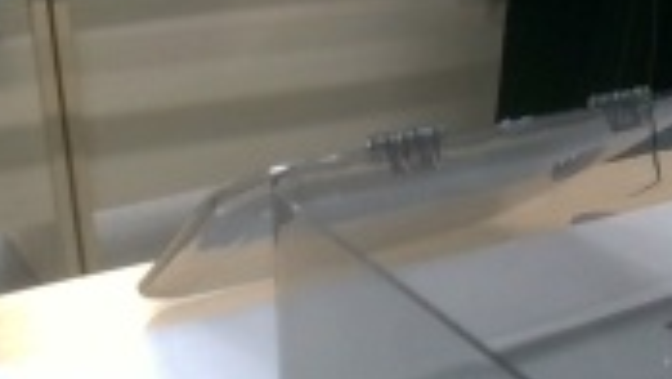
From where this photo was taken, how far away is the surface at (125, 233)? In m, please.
roughly 1.84 m
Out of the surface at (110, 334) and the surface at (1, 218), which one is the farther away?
the surface at (1, 218)
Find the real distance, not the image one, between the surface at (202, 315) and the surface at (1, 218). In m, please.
roughly 1.18 m
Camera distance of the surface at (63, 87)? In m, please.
roughly 1.41 m
